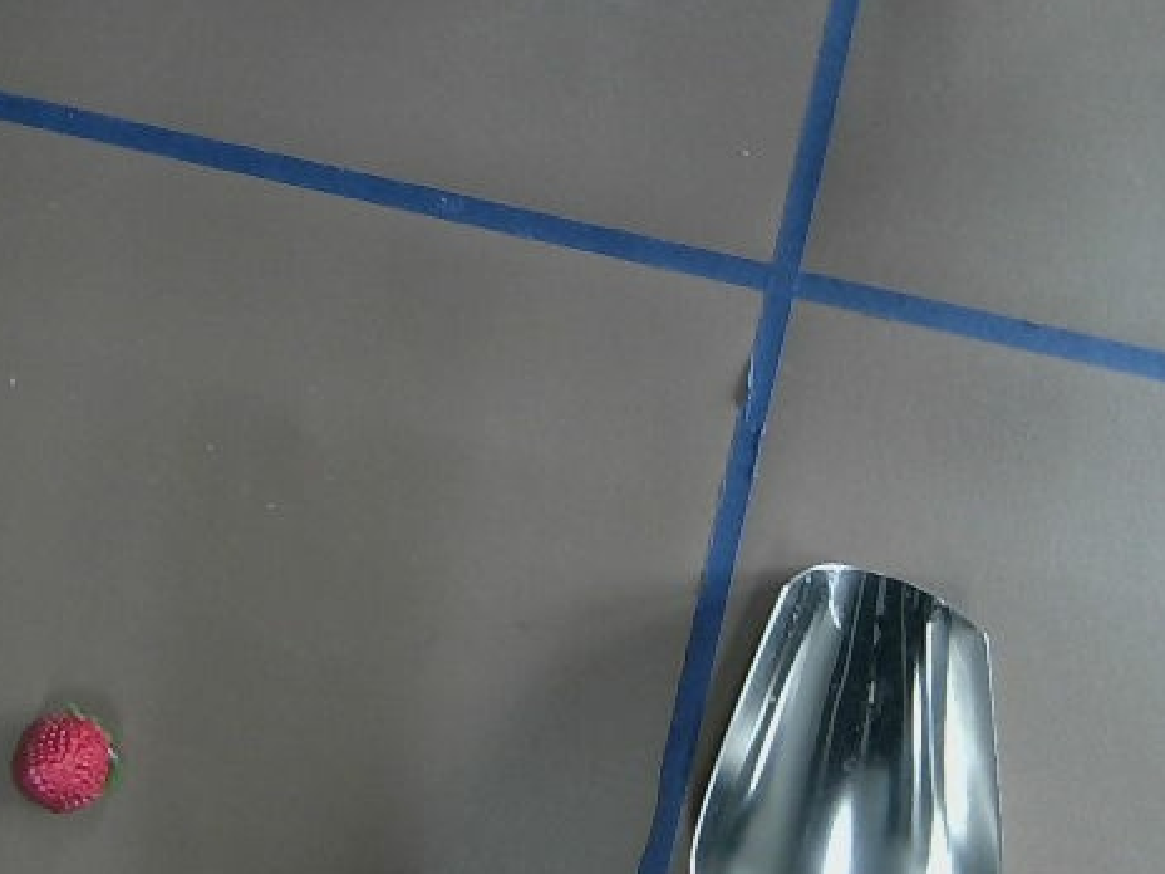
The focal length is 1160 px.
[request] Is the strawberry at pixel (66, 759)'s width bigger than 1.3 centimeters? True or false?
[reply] true
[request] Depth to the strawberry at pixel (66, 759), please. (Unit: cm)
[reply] approximately 37.6 centimeters
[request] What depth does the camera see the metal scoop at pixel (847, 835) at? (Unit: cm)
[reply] approximately 37.7 centimeters
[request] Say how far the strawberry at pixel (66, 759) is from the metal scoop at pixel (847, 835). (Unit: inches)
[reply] approximately 10.0 inches
